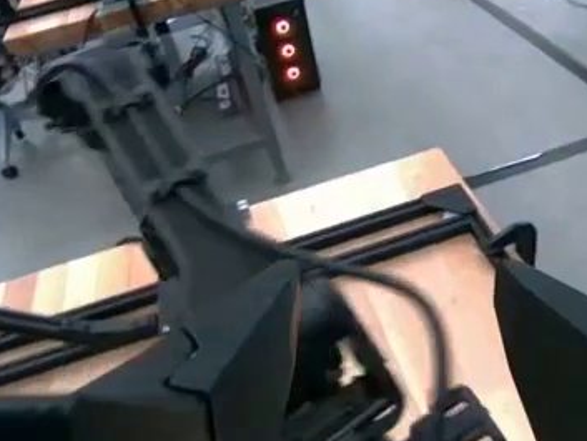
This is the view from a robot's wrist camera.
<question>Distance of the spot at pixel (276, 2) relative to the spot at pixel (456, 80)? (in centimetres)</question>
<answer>92.5 centimetres</answer>
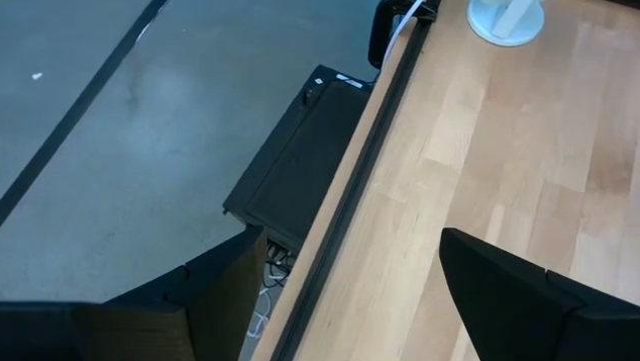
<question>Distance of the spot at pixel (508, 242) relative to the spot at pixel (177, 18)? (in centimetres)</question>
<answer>174.1 centimetres</answer>
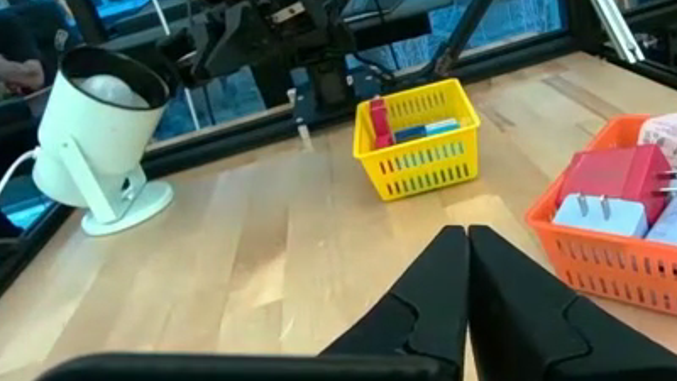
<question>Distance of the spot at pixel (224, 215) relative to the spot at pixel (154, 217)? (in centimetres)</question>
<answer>10.0 centimetres</answer>
